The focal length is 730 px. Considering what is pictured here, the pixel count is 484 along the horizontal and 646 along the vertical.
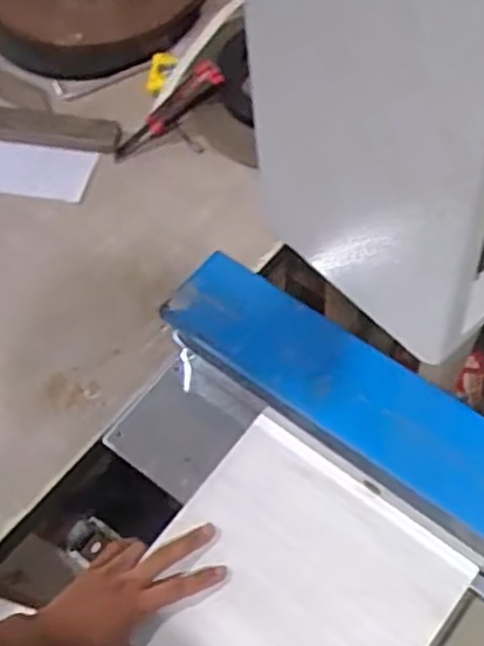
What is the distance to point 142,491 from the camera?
1385 millimetres

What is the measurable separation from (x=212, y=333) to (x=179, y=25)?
577 millimetres

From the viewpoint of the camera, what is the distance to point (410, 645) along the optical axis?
0.676m

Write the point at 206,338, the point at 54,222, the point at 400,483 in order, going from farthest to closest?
the point at 54,222, the point at 206,338, the point at 400,483

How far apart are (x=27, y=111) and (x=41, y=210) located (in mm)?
139

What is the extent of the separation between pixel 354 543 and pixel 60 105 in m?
0.716

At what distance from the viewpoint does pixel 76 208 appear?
999mm

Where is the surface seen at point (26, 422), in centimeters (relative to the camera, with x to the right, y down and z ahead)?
(-25.5, 11.9, 87.7)

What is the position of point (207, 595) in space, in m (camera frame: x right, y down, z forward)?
(-0.035, 0.274, 0.717)

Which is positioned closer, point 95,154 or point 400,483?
point 400,483

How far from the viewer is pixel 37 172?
1024 millimetres

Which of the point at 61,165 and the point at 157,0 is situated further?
the point at 157,0

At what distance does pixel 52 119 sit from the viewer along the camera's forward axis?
40.64 inches

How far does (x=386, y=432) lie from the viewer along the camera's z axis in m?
0.721

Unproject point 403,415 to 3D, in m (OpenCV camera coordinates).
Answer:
(0.162, 0.093, 0.718)

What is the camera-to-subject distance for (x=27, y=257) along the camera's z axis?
0.980m

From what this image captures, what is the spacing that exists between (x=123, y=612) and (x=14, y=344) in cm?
37.7

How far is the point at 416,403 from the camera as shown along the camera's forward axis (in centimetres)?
71.6

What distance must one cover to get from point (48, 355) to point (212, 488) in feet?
0.912

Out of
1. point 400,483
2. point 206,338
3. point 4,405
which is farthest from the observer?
point 4,405

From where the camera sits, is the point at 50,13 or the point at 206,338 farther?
the point at 50,13

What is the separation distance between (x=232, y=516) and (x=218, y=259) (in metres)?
0.276

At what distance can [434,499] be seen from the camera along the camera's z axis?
695 millimetres
